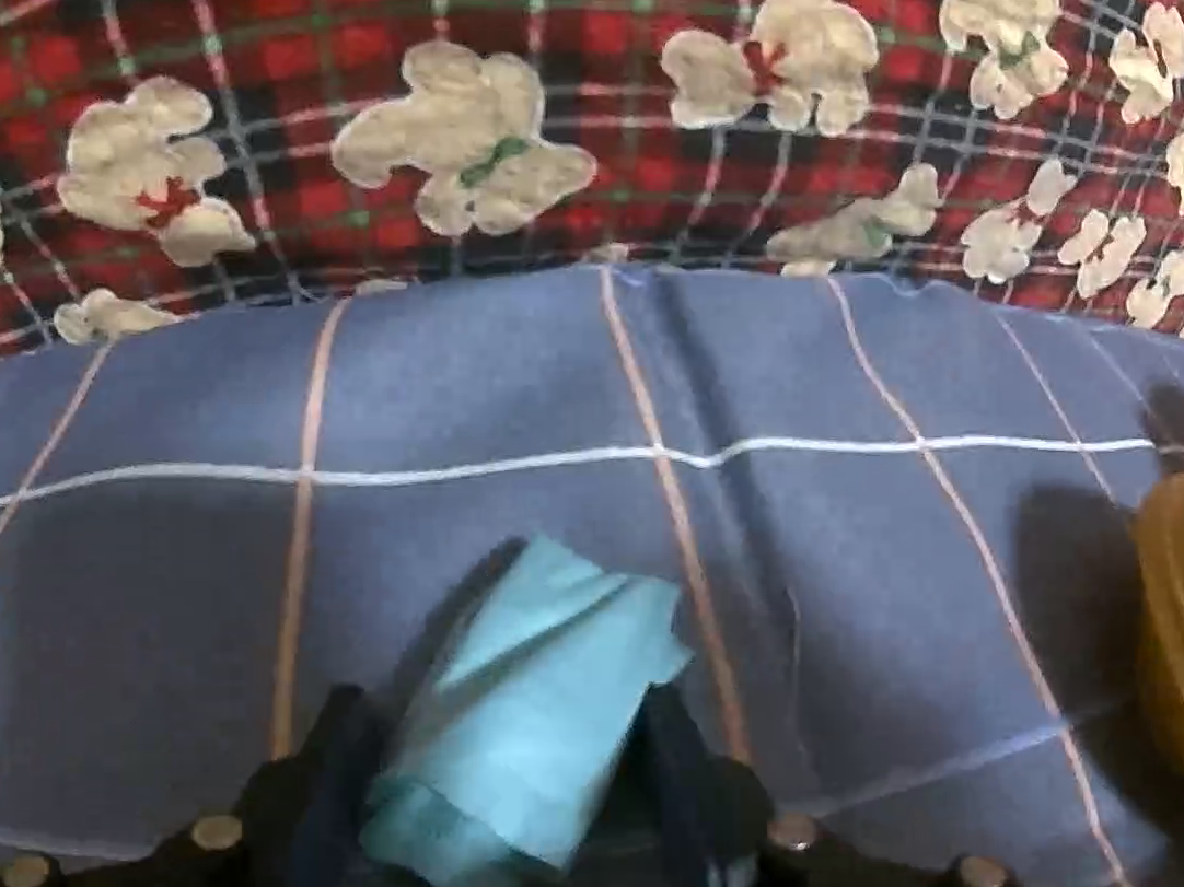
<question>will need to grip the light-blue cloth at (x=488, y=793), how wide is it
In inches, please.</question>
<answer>Close to 1.4 in.</answer>
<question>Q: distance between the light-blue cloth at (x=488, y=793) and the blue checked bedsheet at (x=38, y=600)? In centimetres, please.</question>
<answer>I get 12.3 cm.</answer>
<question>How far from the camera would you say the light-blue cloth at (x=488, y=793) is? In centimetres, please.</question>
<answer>9.6 cm, roughly.</answer>
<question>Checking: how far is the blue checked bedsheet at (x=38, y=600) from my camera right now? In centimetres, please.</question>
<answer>It's roughly 13.8 cm from the lens.</answer>
